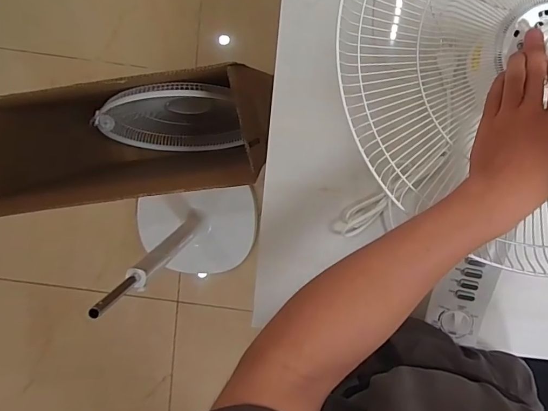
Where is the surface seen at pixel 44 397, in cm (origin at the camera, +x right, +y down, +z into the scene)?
(-78.4, 65.8, 166.0)

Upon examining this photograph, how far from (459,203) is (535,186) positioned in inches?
2.79

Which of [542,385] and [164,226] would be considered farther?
[164,226]

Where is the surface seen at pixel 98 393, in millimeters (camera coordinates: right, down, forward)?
(-627, 680, 1719)

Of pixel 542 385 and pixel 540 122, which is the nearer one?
pixel 540 122

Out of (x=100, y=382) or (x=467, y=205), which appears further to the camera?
(x=100, y=382)

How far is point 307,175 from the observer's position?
0.601 m

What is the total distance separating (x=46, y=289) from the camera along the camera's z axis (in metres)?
1.590

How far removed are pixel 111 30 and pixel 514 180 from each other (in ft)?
4.387

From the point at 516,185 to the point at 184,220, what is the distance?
3.785ft

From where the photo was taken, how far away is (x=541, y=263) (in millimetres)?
386

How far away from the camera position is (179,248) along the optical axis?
1330 millimetres

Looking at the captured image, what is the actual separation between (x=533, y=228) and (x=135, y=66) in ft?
4.275

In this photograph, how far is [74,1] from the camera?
50.73 inches

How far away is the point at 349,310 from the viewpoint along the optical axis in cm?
33.6

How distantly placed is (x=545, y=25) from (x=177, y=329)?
1.446 metres

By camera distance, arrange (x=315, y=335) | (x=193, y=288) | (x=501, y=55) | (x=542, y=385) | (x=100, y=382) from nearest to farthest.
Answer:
1. (x=315, y=335)
2. (x=501, y=55)
3. (x=542, y=385)
4. (x=193, y=288)
5. (x=100, y=382)

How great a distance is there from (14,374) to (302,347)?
1.623 meters

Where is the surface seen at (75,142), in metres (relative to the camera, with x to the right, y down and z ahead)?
(-0.517, -0.179, 1.159)

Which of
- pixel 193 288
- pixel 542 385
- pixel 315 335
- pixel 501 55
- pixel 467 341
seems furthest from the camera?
pixel 193 288

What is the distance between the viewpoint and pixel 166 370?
5.104ft

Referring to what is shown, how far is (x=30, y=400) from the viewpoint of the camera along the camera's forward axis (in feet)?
5.393

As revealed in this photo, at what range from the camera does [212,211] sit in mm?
1340
